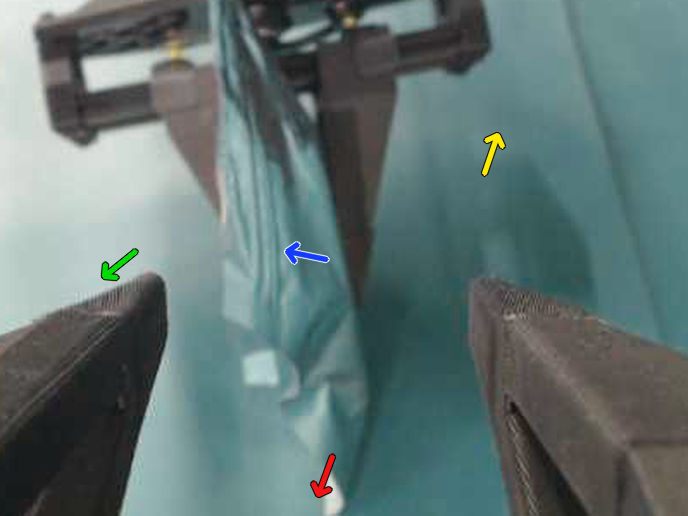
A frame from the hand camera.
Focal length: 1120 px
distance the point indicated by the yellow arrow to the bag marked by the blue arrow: 210 millimetres.
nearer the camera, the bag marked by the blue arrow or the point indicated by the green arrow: The bag marked by the blue arrow.
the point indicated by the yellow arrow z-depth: 467 millimetres.
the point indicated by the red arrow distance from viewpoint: 399 millimetres.
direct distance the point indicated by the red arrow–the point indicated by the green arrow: 122 millimetres.
